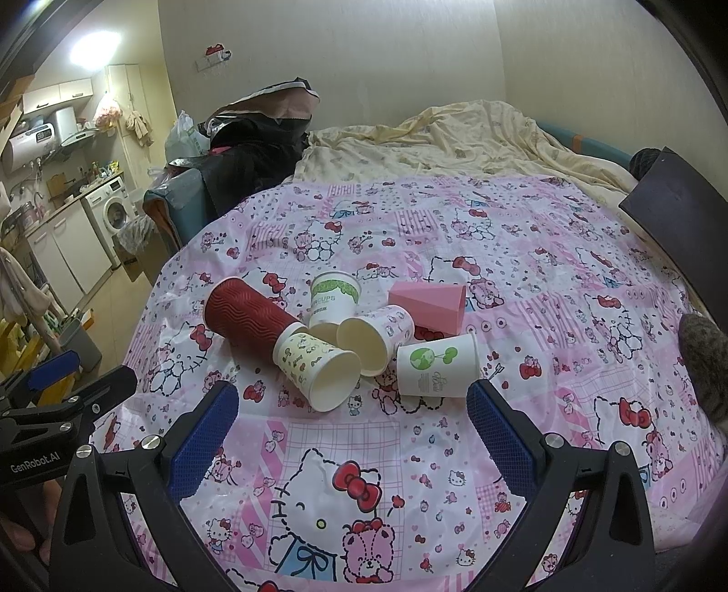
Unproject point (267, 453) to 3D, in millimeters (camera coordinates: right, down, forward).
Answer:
(-89, 158, 254)

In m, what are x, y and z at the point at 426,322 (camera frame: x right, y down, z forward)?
(0.090, 0.025, 0.337)

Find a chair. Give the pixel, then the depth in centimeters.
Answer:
(255, 155), 98.9 centimeters

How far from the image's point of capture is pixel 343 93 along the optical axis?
129.6cm

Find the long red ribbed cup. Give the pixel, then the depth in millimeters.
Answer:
(248, 316), 319 millimeters

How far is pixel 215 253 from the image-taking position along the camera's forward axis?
1.741 ft

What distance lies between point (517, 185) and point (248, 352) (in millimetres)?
889

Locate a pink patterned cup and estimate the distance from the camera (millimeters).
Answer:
(375, 334), 280 millimeters

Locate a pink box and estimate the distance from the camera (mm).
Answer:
(429,305), 331 mm

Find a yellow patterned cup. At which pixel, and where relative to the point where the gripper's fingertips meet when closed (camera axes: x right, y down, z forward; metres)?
(314,366), offset (-0.037, 0.024, 0.130)

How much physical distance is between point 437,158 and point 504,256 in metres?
0.803

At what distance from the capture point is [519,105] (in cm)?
110.6

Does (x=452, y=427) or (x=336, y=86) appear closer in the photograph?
(x=452, y=427)

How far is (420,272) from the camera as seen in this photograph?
456 millimetres

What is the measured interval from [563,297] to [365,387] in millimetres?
328

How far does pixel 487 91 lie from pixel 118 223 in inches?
130.48

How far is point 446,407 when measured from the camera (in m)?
0.273

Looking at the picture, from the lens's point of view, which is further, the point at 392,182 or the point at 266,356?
the point at 392,182

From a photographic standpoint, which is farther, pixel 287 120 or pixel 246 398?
pixel 287 120

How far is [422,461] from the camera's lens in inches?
9.07

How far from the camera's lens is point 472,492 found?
0.641 feet

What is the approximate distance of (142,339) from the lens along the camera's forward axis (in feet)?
1.329

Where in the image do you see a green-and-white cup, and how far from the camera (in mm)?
[332,300], 343 mm
